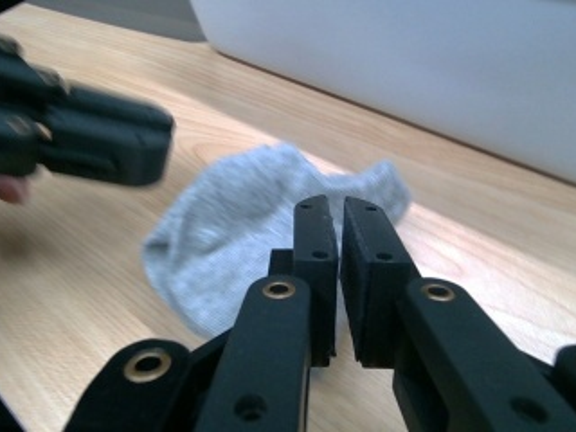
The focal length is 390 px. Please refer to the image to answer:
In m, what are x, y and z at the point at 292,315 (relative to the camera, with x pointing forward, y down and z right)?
(0.063, 0.016, 0.001)

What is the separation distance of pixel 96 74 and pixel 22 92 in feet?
0.580

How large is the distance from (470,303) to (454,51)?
124mm

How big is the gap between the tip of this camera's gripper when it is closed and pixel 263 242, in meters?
0.029

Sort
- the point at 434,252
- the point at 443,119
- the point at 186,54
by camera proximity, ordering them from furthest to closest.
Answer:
1. the point at 186,54
2. the point at 443,119
3. the point at 434,252

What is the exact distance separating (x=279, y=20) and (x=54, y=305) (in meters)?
0.179

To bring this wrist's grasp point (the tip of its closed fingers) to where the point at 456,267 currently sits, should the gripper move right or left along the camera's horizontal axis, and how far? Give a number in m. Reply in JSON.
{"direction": "right", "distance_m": 0.052}

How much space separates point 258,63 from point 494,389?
0.245 m

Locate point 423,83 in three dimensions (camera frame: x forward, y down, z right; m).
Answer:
(0.175, -0.060, 0.062)

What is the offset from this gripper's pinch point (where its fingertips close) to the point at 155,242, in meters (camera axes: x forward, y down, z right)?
(0.027, 0.003, -0.059)

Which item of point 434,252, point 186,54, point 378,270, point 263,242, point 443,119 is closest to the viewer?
point 378,270

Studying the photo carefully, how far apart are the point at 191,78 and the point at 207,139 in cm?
7.2

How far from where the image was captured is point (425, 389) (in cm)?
6.4

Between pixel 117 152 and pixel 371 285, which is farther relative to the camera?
pixel 117 152

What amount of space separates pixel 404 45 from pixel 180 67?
17.6 cm

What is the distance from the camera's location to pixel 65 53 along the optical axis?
0.336 meters

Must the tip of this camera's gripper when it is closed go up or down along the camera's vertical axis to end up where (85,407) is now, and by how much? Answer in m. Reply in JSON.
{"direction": "down", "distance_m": 0.018}

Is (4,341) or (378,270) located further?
(4,341)

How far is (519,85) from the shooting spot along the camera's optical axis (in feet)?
0.474

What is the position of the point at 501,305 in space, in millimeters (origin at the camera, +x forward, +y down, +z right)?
(136, 32, 76)

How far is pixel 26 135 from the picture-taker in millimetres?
127

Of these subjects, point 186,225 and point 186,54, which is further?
point 186,54

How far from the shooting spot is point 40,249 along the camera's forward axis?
0.195m

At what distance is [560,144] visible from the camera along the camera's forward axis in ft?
0.492

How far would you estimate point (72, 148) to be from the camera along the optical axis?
13.8 centimetres

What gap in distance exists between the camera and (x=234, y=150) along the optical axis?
216 millimetres

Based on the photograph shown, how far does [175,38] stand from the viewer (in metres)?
0.314
